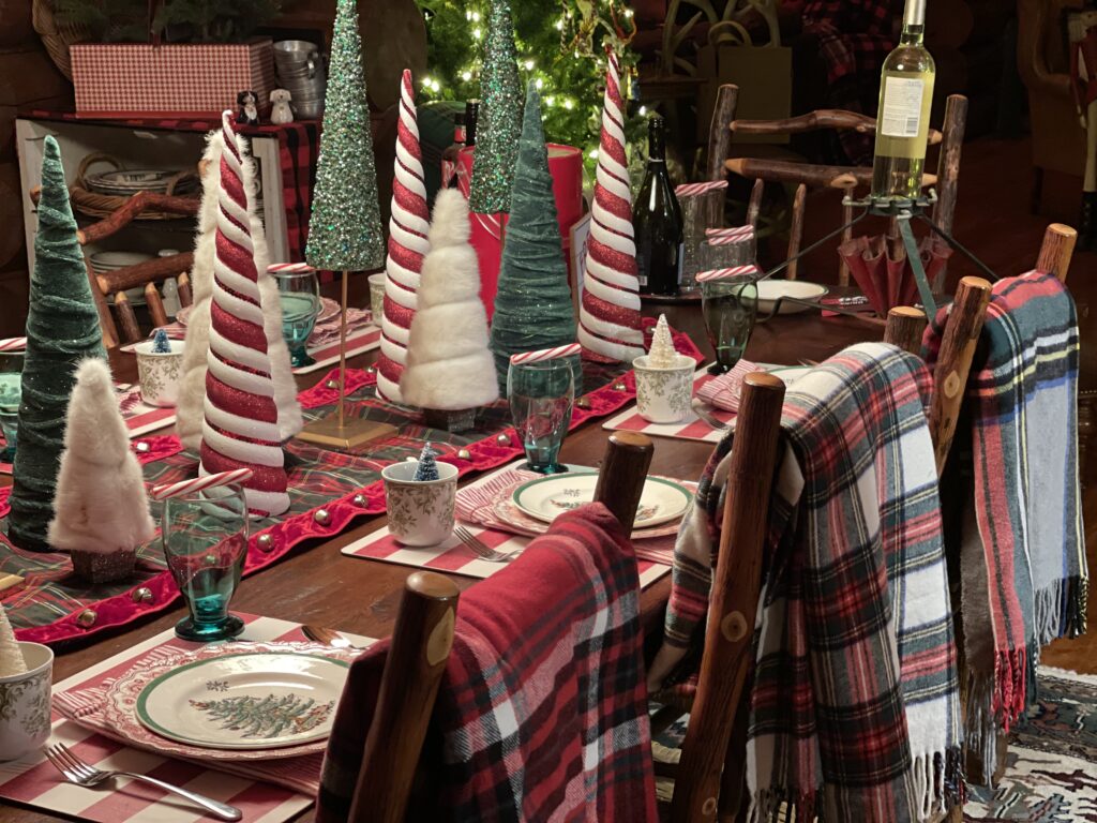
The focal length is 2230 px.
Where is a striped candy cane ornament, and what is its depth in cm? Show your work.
Location: (239, 356)
Endpoints: (226, 111), (253, 510)
Span in pixels = √((253 − 226)² + (510 − 111)²) = 400 px
Real span ≈ 48.1 cm
Depth = focal length × real span / span in pixels = 2230 × 48.1 / 400 = 268.2 cm
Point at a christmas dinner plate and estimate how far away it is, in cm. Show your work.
Location: (243, 698)
Endpoints: (109, 702), (340, 689)
Span in pixels = √((340 − 109)² + (702 − 689)²) = 231 px
Real span ≈ 22.8 cm
Depth = focal length × real span / span in pixels = 2230 × 22.8 / 231 = 220.1 cm
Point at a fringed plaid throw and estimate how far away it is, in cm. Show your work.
Location: (1016, 499)
Endpoints: (990, 772), (1034, 271)
Span in pixels = √((1034 − 990)² + (772 − 271)²) = 503 px
Real span ≈ 60.3 cm
Depth = focal length × real span / span in pixels = 2230 × 60.3 / 503 = 267.3 cm
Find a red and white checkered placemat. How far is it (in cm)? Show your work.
Location: (461, 553)
Endpoints: (345, 547), (670, 566)
Span in pixels = √((670 − 345)² + (566 − 547)²) = 326 px
Real span ≈ 37.4 cm
Depth = focal length × real span / span in pixels = 2230 × 37.4 / 326 = 255.8 cm
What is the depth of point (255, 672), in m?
2.238
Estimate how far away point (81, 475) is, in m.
2.420
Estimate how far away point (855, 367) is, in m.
2.354
